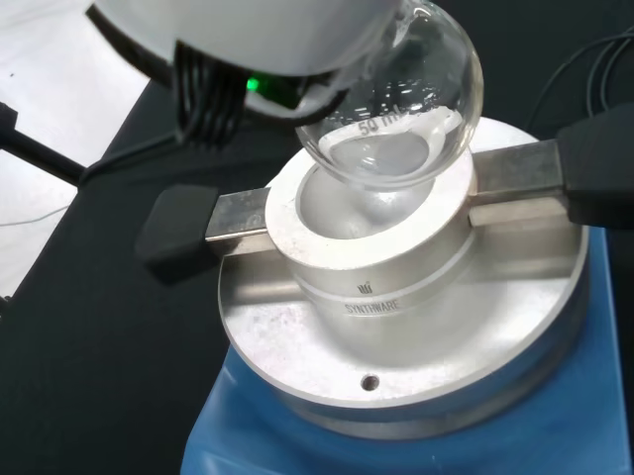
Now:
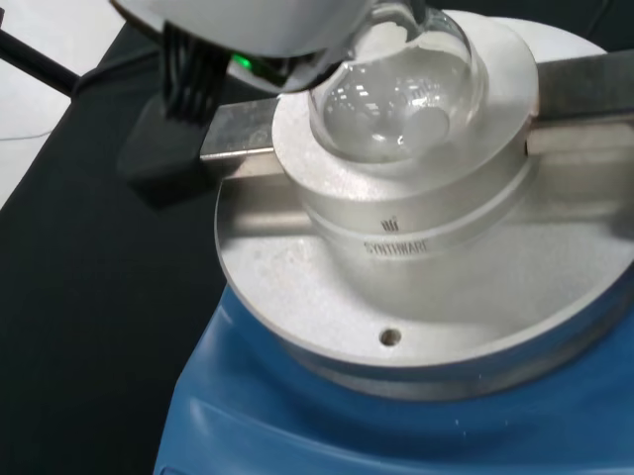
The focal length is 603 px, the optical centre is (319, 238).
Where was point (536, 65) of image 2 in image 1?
[472, 155]
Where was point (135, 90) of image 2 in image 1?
[138, 178]
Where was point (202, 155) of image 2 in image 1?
[207, 237]
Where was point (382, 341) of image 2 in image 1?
[364, 387]
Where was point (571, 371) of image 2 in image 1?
[526, 406]
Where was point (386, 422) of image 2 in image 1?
[373, 460]
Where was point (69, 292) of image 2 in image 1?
[82, 366]
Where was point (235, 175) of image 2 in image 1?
[234, 252]
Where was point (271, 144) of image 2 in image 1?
[265, 226]
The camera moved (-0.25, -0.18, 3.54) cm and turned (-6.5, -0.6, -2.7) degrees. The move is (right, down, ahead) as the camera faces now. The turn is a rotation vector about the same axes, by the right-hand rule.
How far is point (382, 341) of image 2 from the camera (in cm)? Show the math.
Same point in image 1: (364, 387)
Lens distortion: small
Corrected for the turn = (364, 387) rotated by (6.5, 0.6, 2.7) degrees = (364, 318)
Shift in y = 318 - 341 = -23 px
Pixels from centre = 318 - 238 = 80 px
Depth = (focal length * move down - pixels from centre * move ahead) / shift = (603 * (-0.18) - 80 * 3.54) / (-23) = (-108.54 - 283.2) / (-23) = -391.74 / (-23) = 17.0 cm
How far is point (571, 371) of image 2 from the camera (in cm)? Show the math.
Same point in image 1: (526, 406)
Lens distortion: small
Corrected for the turn = (526, 406) rotated by (6.5, 0.6, 2.7) degrees = (521, 344)
Shift in x = 521 - 571 = -50 px
Pixels from centre = 521 - 319 = 202 px
Depth = (focal length * move right - pixels from centre * move ahead) / shift = (603 * (-0.25) - 202 * 3.54) / (-50) = (-150.75 - 715.08) / (-50) = -865.83 / (-50) = 17.3 cm
